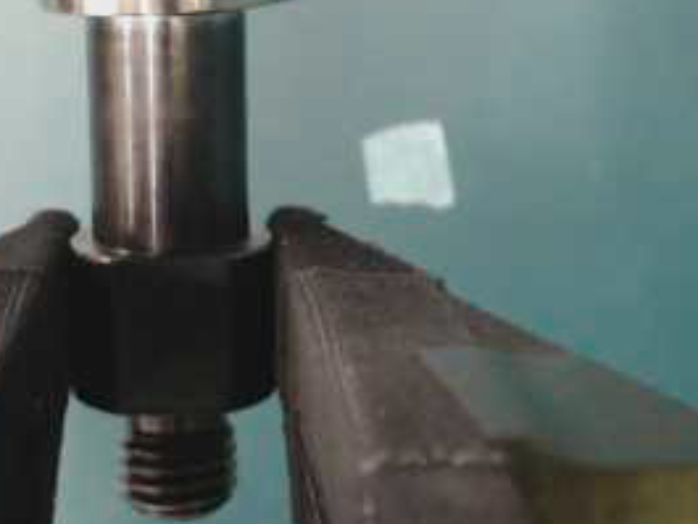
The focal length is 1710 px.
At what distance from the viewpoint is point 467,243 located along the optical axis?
23.5 cm

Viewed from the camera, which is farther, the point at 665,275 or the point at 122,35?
the point at 665,275

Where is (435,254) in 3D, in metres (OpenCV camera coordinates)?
(0.012, -0.001, 0.235)

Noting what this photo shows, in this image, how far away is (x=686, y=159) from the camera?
23.7 cm

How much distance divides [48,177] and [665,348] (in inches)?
3.45

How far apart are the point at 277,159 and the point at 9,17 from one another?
0.151 ft

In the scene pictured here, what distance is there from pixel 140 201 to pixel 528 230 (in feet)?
0.31

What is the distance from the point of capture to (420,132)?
0.784ft

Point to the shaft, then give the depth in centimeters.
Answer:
[167, 114], 15.0 centimeters

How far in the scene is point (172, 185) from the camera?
0.498 ft

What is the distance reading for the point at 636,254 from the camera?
0.23m

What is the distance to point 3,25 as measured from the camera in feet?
0.81

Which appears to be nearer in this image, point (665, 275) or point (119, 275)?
point (119, 275)

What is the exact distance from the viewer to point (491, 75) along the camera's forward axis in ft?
0.79

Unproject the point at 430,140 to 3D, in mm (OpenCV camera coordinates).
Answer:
(11, -17, 238)

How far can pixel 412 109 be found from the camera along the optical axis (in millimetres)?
240

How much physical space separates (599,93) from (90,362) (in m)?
0.11

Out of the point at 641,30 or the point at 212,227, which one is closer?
the point at 212,227

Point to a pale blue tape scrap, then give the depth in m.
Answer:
(406,164), 0.238 m
